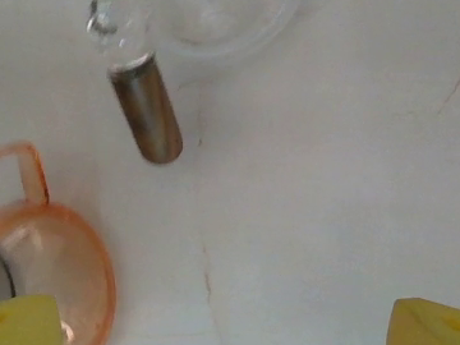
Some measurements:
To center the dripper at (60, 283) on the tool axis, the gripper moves 9.1 centimeters left and 12.5 centimeters down.
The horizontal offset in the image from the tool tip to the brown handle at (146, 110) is 3.2 centimeters left.
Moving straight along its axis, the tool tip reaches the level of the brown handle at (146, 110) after 12.6 centimeters.
